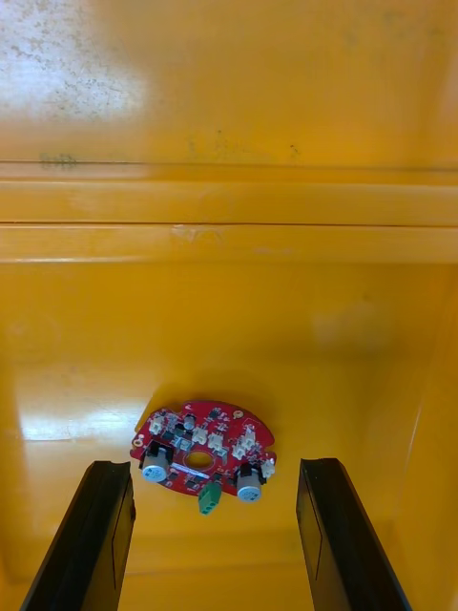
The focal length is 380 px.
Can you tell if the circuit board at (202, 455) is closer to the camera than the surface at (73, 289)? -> no
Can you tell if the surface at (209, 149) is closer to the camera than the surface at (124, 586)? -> yes
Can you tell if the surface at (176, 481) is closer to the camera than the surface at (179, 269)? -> no
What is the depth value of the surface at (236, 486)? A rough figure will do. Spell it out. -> two hundred fifty-seven millimetres
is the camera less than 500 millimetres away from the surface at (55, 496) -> yes
